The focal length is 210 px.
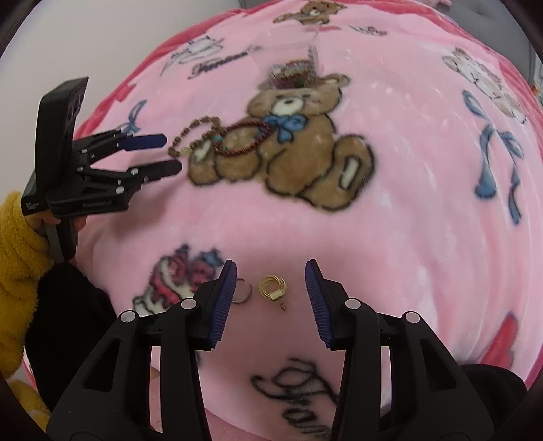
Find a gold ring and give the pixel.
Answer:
[273, 288]

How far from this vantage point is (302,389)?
0.343 ft

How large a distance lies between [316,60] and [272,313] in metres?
0.286

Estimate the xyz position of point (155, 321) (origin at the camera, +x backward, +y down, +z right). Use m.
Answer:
(-0.068, 0.044, -0.047)

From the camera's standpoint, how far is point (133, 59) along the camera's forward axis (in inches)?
21.38

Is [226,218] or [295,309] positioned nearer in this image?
[295,309]

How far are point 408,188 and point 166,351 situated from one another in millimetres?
185

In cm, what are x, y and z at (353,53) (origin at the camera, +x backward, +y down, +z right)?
(-25.4, -27.4, 14.1)

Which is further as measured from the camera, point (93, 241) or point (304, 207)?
point (93, 241)

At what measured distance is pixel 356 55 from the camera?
0.249 m

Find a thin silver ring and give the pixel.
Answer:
[241, 291]

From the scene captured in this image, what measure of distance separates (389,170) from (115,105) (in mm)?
723

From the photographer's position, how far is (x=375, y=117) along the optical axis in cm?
18.2

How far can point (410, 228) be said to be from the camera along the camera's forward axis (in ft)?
0.430

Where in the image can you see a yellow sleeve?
[17,265]

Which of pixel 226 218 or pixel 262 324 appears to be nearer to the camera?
pixel 262 324

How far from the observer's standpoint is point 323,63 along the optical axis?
0.850 feet

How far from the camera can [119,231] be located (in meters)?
0.211

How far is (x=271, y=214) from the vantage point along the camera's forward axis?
0.557ft
